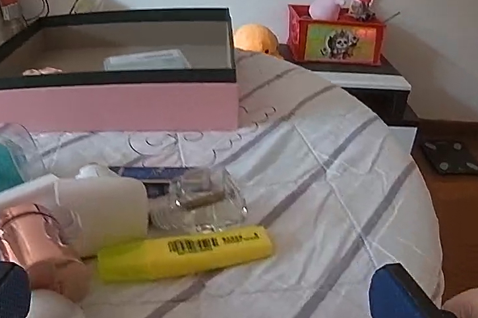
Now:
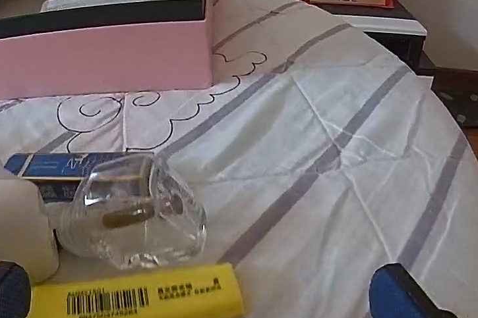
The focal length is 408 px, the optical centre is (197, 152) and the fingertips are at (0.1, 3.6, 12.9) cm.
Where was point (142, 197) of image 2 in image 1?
[212, 190]
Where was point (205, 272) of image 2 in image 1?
[249, 230]
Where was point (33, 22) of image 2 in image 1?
[102, 76]
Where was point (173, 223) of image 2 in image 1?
[231, 203]
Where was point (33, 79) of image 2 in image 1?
[105, 118]
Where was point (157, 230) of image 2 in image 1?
[219, 209]
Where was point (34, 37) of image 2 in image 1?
[103, 87]
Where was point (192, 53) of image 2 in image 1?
[226, 105]
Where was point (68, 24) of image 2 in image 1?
[131, 80]
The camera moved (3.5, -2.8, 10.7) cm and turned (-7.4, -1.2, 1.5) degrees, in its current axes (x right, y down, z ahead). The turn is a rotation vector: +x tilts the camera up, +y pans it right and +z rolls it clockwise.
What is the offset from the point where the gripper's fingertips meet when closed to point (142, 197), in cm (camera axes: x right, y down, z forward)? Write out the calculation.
Same point in image 1: (212, 190)
Lens distortion: small
Corrected for the turn = (212, 190) rotated by (7.4, 1.2, -1.5) degrees = (221, 137)
Disparity in x = 221 - 142 = 79 px
Pixels from centre = 221 - 197 = 24 px
Depth = (focal length × move right - pixels from centre × move ahead) / disparity = (408 × 3.5 - 24 × 10.7) / 79 = (1428 - 256.8) / 79 = 1171.2 / 79 = 14.8 cm
Right of the camera = (x - centre x) × depth / focal length = (142 - 197) × 14.8 / 408 = -2.0 cm
Down from the camera = (y - centre y) × depth / focal length = (197 - 152) × 14.8 / 408 = 1.6 cm
From the fingertips = (right, down, depth) - fingertips = (-2.0, 1.6, 14.8) - (0.1, 3.6, 12.9) = (-2.1, -2.0, 1.9) cm
Would the fingertips close on that exact spot? no
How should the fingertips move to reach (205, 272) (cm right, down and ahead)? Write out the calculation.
Same point in image 1: (249, 230)
Lens distortion: small
Corrected for the turn = (249, 230) rotated by (7.4, 1.2, -1.5) degrees = (258, 175)
Disparity in y = 175 - 272 = -97 px
Pixels from centre = 175 - 152 = 23 px
Depth = (focal length × move down - pixels from centre × move ahead) / disparity = (408 × (-2.8) - 23 × 10.7) / (-97) = (-1142.4 - 246.1) / (-97) = -1388.5 / (-97) = 14.3 cm
Right of the camera ≈ 0.3 cm
Down from the camera ≈ 4.4 cm
From the fingertips = (right, down, depth) - fingertips = (0.3, 4.4, 14.3) - (0.1, 3.6, 12.9) = (0.2, 0.8, 1.4) cm
Would the fingertips close on that exact spot? maybe
